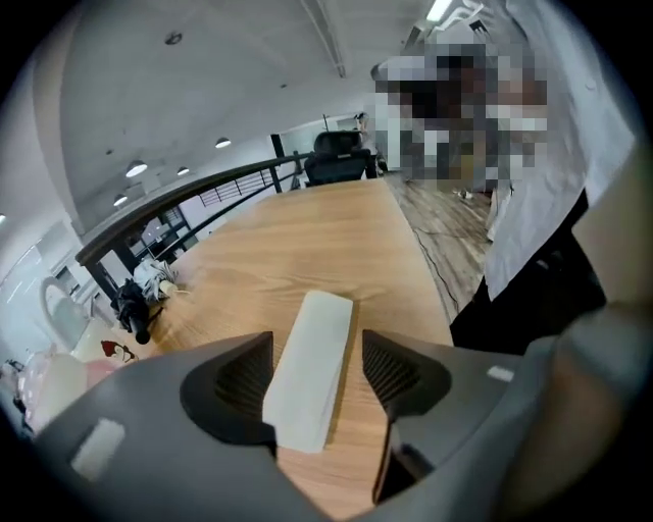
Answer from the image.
lens-to-point [353, 163] distance: 39 inches
depth of point [329, 177]: 41 inches
more distant of point [191, 206] / point [404, 241]: point [191, 206]
